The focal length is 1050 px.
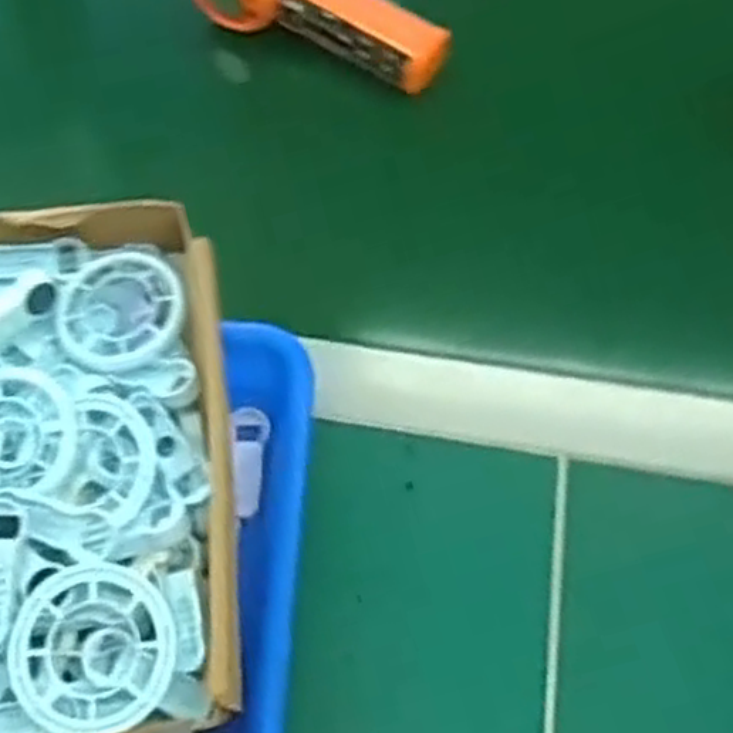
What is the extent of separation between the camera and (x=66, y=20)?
0.812 metres

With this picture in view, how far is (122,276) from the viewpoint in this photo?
453 millimetres

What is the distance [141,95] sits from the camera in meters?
0.865

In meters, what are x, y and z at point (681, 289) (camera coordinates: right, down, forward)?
(0.237, -0.062, 0.817)

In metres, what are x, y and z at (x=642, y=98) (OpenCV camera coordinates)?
(0.202, -0.198, 0.769)

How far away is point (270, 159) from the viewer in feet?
2.965

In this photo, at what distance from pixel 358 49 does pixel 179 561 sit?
0.320 m

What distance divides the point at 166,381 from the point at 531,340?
1.732 ft

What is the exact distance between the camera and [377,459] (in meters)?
0.501

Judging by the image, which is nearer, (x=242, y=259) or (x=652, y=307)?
(x=652, y=307)

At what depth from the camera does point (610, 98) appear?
0.785 m

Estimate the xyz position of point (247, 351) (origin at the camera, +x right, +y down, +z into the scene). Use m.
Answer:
(-0.057, -0.008, 0.495)

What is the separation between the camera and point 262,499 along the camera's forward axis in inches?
18.83

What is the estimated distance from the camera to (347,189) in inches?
35.86

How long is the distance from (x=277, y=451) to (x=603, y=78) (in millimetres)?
448

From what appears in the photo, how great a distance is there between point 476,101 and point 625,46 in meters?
0.134

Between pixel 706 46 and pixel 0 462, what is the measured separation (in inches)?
21.72

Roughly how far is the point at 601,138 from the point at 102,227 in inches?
18.75

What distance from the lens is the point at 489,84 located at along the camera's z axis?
832 millimetres

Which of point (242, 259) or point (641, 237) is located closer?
point (641, 237)
